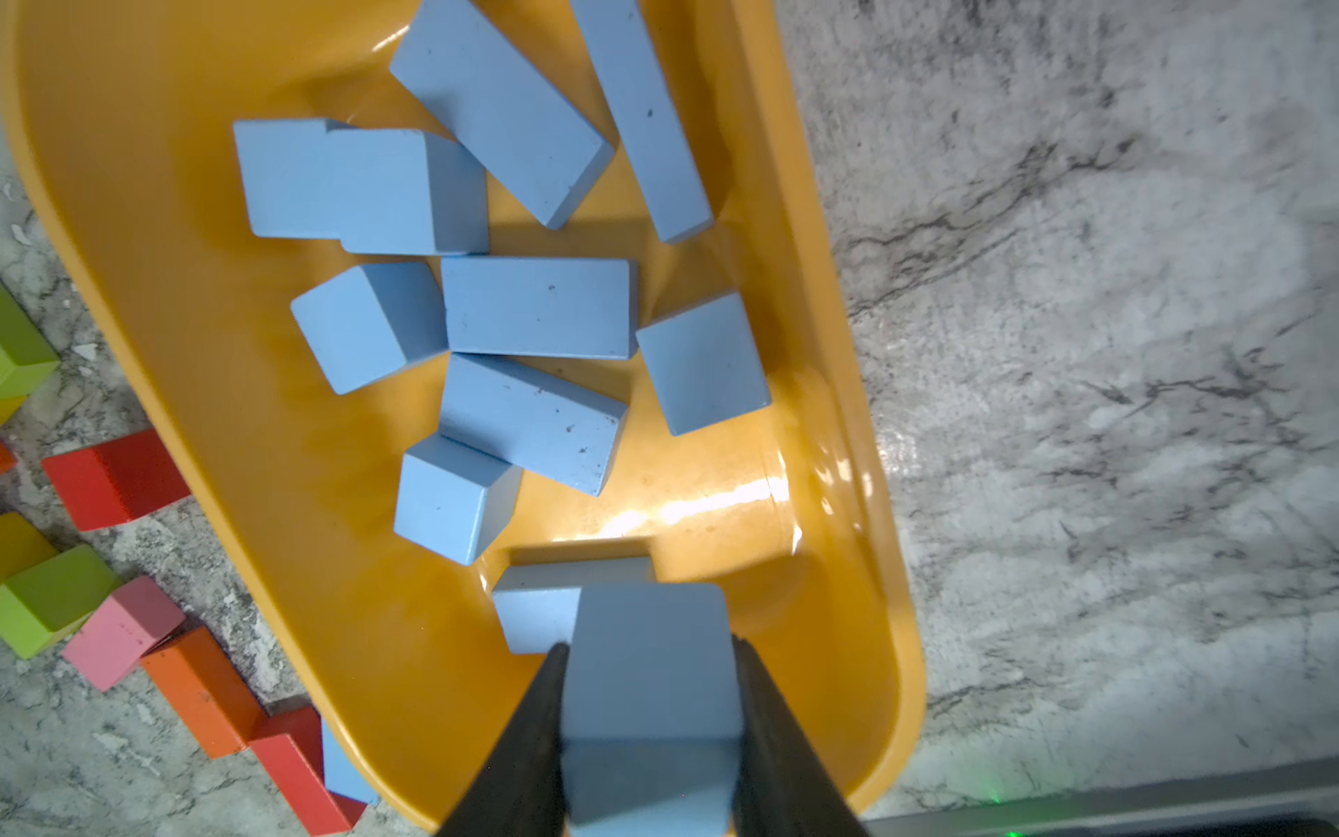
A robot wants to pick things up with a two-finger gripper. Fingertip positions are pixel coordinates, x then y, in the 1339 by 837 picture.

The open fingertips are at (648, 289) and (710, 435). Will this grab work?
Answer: Yes

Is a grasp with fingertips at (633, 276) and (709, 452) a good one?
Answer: Yes

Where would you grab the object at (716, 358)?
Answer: [[642, 286], [715, 437]]

